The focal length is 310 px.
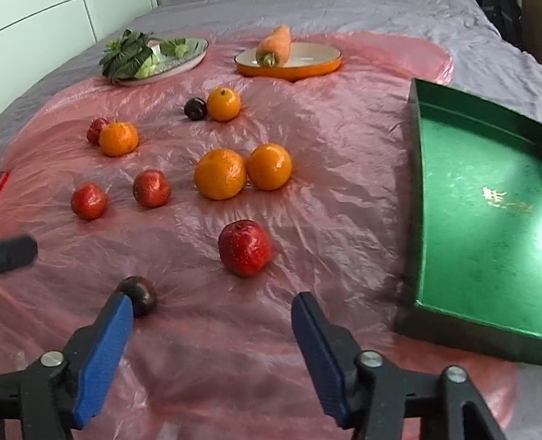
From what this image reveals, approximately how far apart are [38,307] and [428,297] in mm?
267

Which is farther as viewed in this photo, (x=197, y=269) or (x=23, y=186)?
(x=23, y=186)

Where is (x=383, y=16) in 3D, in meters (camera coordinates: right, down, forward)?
(0.353, -0.570, 0.719)

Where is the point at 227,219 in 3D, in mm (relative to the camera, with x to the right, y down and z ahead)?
(-32, 0, 230)

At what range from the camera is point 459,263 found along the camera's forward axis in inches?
7.56

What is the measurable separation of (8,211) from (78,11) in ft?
4.223

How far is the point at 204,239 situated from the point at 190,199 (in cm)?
5.1

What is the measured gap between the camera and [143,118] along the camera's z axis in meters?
0.346

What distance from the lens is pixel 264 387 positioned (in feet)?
0.474

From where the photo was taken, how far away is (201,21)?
2.327ft

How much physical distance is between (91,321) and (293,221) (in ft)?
0.503

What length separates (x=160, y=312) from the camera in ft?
0.581

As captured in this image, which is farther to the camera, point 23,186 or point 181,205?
point 23,186

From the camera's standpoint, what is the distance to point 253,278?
0.192m

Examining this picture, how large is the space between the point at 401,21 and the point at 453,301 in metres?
0.829

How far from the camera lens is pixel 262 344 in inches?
6.35

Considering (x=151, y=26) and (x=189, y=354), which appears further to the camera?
(x=151, y=26)

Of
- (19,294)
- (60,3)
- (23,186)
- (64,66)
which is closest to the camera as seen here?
(19,294)

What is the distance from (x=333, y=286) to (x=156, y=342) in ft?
0.356

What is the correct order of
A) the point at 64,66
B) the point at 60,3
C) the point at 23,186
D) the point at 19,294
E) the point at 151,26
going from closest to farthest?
the point at 19,294 < the point at 23,186 < the point at 64,66 < the point at 151,26 < the point at 60,3

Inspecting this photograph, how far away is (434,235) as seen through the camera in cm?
20.9

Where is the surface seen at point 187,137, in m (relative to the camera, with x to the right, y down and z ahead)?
(-0.086, -0.088, 0.312)

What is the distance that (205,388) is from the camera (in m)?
0.145
